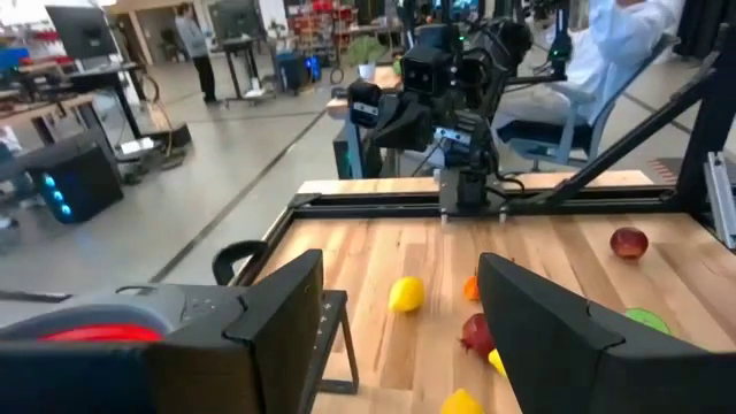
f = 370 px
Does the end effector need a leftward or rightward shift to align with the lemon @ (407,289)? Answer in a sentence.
Relative to my fingers, the lemon @ (407,289) is on my right.
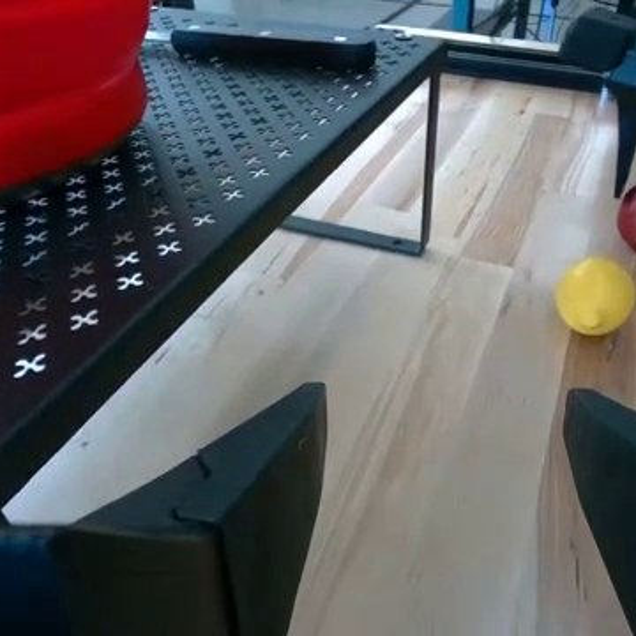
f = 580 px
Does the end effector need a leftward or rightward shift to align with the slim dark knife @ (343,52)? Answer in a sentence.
Relative to my fingers, the slim dark knife @ (343,52) is on my left.
